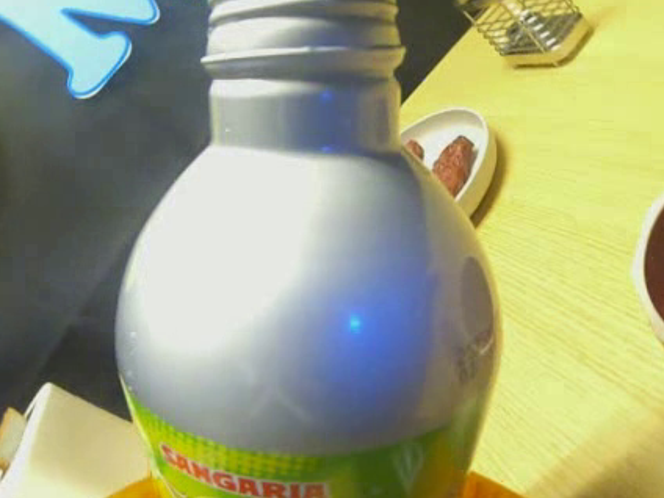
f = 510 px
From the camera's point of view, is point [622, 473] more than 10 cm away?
Yes
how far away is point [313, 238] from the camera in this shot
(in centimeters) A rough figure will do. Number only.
7
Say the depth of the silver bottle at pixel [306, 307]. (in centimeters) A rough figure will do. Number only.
7
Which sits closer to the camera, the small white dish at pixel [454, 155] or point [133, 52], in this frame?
small white dish at pixel [454, 155]
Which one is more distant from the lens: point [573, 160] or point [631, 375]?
point [573, 160]
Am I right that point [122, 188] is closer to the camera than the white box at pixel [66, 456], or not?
No
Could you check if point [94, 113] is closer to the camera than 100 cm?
Yes
